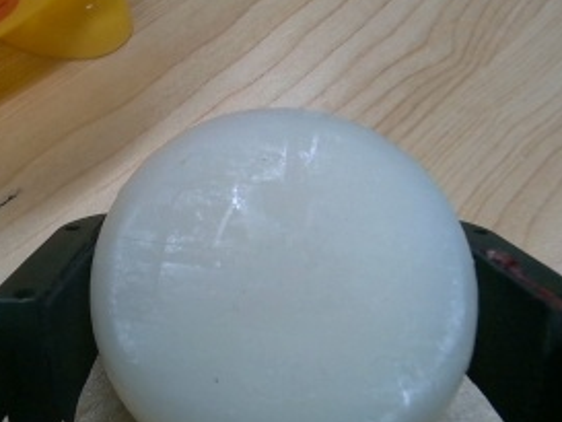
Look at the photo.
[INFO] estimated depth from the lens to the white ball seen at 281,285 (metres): 0.068
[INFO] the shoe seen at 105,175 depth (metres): no shoe visible
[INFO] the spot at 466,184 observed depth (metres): 0.129
